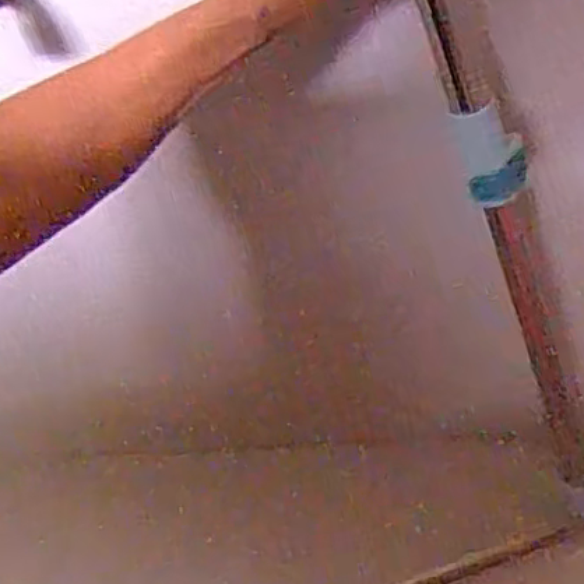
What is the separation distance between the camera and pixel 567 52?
56.8 cm

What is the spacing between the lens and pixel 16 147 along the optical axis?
1.262 ft

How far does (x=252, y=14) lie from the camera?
1.263 ft

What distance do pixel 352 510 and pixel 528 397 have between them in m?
0.194

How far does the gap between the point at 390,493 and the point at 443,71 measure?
15.50 inches

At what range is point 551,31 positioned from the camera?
0.557m

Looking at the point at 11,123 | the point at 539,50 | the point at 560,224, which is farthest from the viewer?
the point at 560,224

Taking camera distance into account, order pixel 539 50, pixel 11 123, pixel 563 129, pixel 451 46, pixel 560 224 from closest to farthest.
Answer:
pixel 11 123 → pixel 451 46 → pixel 539 50 → pixel 563 129 → pixel 560 224

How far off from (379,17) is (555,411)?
0.390 meters

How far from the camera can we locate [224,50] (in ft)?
1.274

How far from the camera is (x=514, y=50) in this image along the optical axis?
1.879 ft

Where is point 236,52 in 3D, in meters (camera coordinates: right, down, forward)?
(-0.027, -0.116, 0.390)

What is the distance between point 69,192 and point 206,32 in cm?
10.4

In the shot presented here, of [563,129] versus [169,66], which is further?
[563,129]

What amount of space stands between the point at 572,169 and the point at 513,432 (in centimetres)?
23.1

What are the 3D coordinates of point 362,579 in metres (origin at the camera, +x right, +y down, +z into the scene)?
(0.067, 0.273, 0.741)

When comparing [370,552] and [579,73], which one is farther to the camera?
[370,552]

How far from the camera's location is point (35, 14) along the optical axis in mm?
494

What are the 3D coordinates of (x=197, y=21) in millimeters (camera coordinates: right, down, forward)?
(-45, -128, 381)

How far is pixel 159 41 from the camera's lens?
15.00 inches

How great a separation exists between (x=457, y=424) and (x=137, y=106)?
43.1 cm

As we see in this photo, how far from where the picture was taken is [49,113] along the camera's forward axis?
1.258ft

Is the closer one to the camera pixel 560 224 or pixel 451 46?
pixel 451 46
